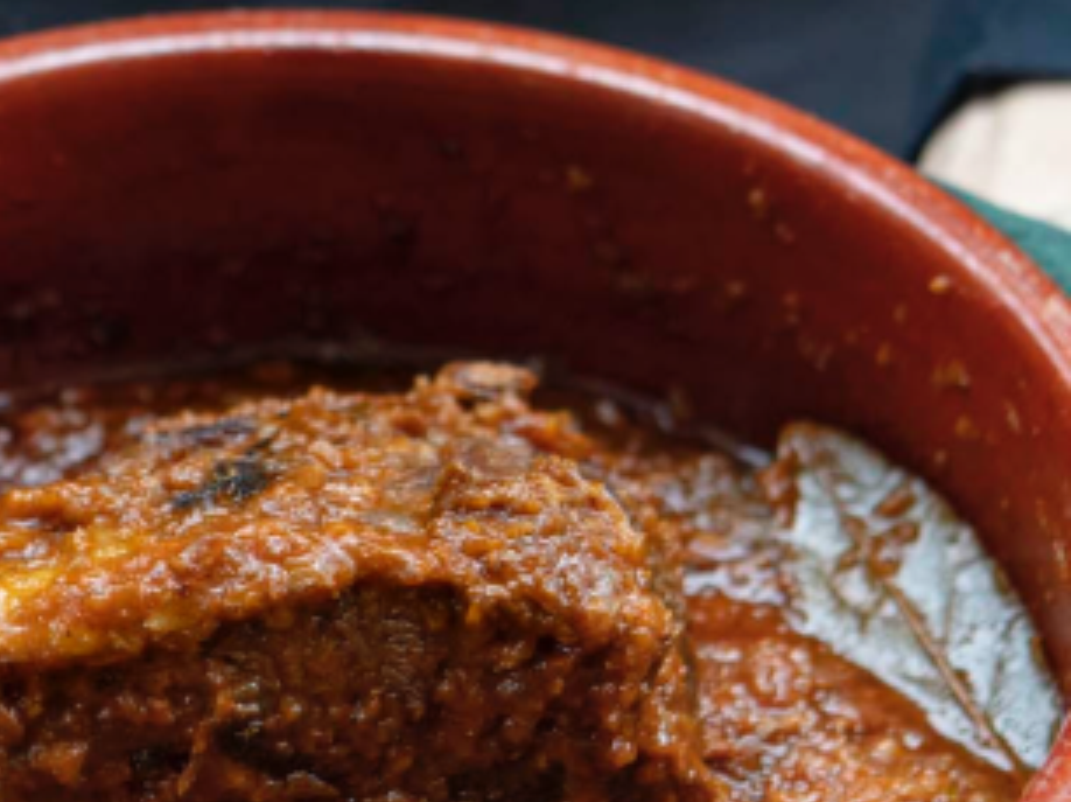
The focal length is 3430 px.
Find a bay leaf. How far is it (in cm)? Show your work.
Position in the image: (911, 597)
Edge pixels: (782, 432), (1044, 754)
Size in the image = √((1044 − 782)² + (754 − 432)²) = 415 px
Real size ≈ 6.6 cm
Distance from the camera = focal length × real size ÷ size in the image = 3430 × 6.6 ÷ 415 = 54.5 cm
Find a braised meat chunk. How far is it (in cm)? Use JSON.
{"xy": [267, 688], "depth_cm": 46.9}
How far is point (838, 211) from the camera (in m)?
0.556
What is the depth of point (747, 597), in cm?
55.7
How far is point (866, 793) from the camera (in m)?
0.515
